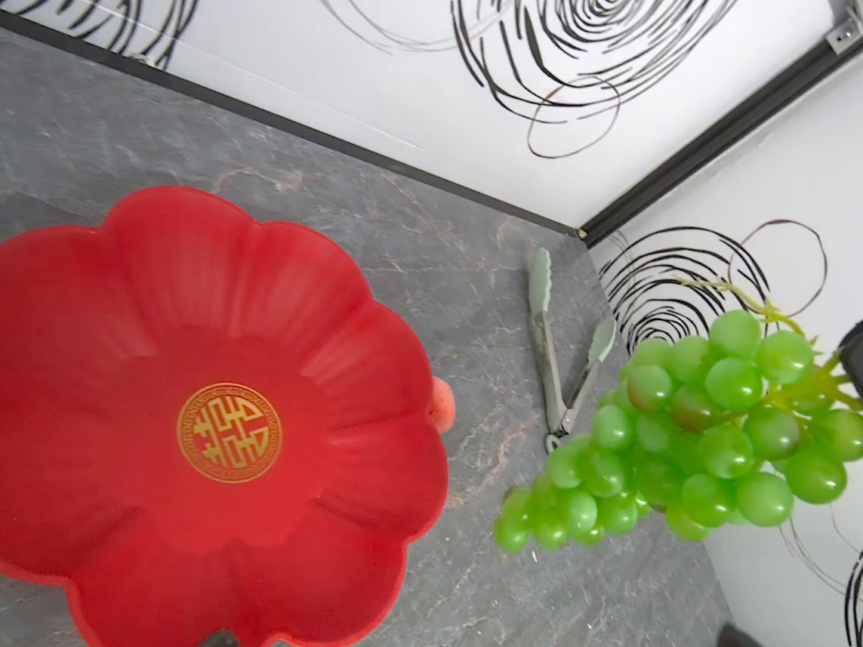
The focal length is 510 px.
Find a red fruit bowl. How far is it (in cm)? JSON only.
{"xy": [190, 451], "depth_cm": 28.7}
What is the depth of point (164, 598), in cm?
23.5
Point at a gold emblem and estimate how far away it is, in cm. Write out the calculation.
Position in the image: (230, 432)
Endpoints: (229, 383), (229, 482)
Span in the image = 482 − 383 = 99 px
Physical span ≈ 5.7 cm
Distance = focal length × physical span / span in the image = 510 × 5.7 / 99 = 29.4 cm
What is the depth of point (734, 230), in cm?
71.4
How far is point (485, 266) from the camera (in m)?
0.58
